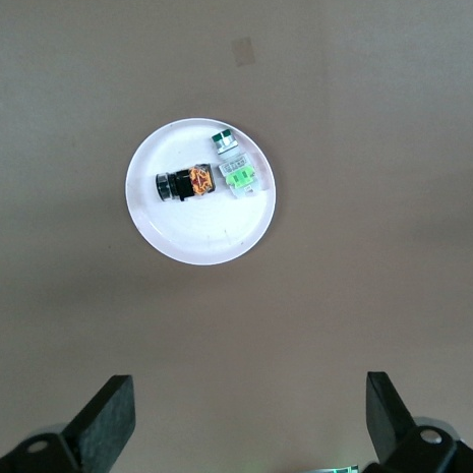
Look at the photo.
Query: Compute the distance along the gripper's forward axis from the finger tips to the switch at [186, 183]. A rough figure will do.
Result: 32 centimetres
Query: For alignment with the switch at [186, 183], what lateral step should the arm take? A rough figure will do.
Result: Left 10 centimetres
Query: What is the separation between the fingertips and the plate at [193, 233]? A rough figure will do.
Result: 37 centimetres
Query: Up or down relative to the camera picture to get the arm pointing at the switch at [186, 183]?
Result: Up
